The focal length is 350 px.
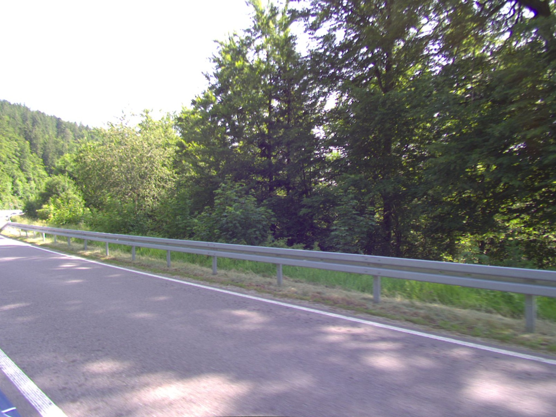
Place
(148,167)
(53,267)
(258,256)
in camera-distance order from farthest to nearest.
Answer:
(148,167), (53,267), (258,256)

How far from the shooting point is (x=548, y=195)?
13105 millimetres

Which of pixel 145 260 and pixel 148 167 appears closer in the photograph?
pixel 145 260

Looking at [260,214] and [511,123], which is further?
[511,123]

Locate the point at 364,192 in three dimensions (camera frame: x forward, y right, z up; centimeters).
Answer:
(1772, 430, 79)

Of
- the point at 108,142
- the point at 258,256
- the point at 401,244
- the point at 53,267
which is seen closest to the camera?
the point at 258,256

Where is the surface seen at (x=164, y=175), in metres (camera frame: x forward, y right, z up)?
(40.22, -13.43, 3.76)

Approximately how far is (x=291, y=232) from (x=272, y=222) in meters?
10.6

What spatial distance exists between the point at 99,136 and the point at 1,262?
3165 cm

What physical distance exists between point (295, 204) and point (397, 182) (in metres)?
8.69

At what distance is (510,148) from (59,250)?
18.1m

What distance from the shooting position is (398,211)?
20.5 meters

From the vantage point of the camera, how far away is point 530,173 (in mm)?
11286

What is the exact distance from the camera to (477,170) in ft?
42.1

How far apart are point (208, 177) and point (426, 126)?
14968mm

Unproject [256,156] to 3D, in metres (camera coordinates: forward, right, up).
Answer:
(26.45, -1.71, 3.86)

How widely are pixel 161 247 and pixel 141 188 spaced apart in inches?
1183

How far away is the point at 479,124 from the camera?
13206mm

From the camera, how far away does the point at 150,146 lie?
128 feet

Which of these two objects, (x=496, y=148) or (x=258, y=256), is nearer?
(x=258, y=256)

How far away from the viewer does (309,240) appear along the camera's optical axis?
24.9 m

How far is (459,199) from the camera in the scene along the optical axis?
14450 millimetres

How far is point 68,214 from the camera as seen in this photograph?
80.0 ft
